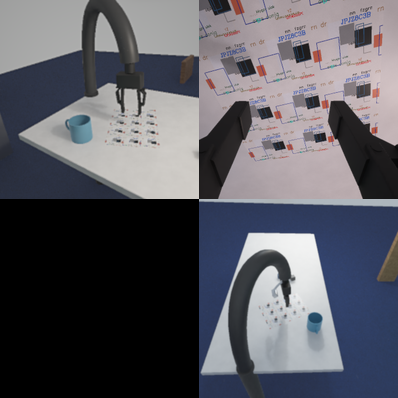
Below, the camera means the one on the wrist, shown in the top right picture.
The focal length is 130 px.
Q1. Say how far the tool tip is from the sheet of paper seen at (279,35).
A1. 9cm

